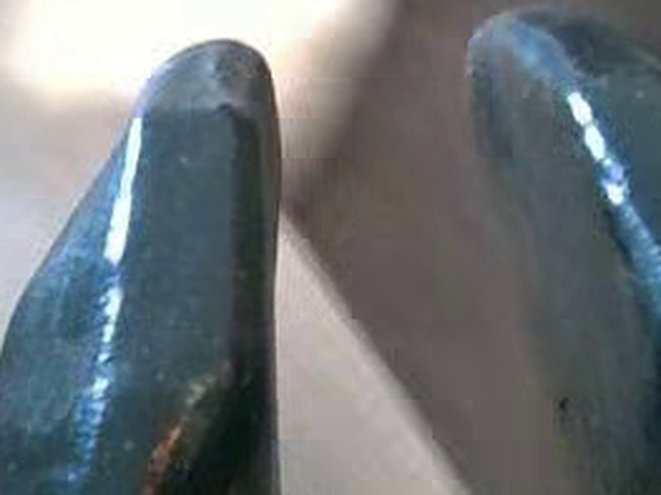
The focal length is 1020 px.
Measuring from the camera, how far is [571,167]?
0.237 ft

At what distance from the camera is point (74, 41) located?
0.24m

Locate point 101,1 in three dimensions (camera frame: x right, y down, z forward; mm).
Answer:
(-57, -61, 242)

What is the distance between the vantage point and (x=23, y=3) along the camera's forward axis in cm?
23.3

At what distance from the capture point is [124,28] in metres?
0.24

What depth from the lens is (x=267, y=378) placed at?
0.06 m

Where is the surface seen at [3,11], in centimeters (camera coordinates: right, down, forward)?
(-7.8, -5.6, 23.2)

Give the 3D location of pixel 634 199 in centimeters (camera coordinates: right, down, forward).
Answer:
(1.9, -0.3, 6.5)

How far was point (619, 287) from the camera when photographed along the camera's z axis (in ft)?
0.21

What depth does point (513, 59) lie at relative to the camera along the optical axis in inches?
3.35

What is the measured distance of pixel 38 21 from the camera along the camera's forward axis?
0.766ft

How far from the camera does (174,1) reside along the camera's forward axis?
255 millimetres
